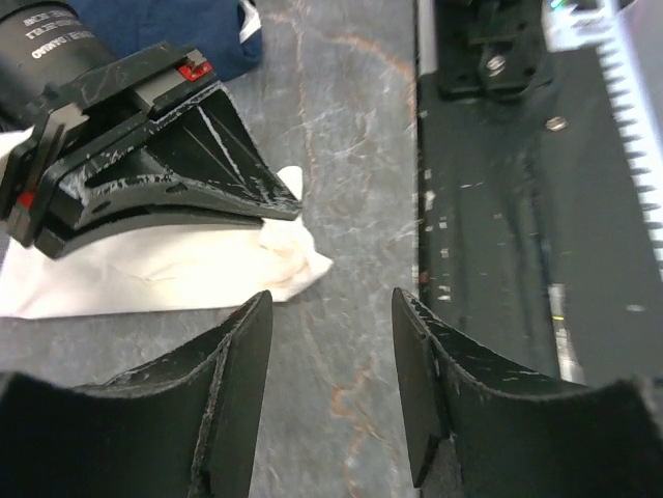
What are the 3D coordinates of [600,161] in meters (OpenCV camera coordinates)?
(0.145, -0.049, 0.221)

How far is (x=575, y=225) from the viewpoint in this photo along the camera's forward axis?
0.211 m

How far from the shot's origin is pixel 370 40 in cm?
29.8

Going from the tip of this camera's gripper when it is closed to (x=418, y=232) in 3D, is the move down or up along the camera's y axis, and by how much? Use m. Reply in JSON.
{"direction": "up", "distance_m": 0.029}

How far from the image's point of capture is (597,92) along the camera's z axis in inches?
9.38

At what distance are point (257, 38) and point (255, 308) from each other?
0.254m

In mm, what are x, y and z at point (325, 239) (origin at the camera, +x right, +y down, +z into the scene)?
(-7, -7, 240)

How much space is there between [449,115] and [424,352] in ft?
0.659

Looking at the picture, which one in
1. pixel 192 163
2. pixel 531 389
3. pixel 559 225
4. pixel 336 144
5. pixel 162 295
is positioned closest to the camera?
pixel 531 389

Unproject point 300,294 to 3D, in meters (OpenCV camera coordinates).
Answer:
(-0.021, 0.024, 0.229)

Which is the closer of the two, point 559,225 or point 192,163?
point 192,163

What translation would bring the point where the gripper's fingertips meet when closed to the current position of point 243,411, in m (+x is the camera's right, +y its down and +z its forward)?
(-0.022, 0.022, -0.047)

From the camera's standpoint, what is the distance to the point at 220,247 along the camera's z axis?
24.4 centimetres

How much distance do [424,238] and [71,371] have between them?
219 millimetres

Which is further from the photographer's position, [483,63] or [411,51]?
[411,51]

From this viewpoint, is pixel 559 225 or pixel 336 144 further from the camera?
pixel 336 144

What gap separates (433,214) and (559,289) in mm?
76

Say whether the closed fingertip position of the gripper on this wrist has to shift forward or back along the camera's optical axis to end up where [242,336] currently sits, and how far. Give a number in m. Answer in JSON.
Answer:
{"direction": "back", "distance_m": 0.047}

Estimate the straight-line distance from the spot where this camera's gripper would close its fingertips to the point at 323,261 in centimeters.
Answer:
8.5

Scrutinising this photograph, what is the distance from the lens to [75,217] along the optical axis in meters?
0.148

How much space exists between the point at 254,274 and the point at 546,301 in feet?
0.515

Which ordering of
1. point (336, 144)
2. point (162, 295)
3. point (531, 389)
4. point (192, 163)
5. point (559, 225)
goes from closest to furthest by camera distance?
1. point (531, 389)
2. point (192, 163)
3. point (559, 225)
4. point (162, 295)
5. point (336, 144)

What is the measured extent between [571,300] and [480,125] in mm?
117

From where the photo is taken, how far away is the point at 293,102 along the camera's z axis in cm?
28.8

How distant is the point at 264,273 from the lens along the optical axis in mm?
235

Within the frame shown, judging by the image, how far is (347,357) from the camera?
8.28 inches

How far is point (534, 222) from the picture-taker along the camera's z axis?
217 mm
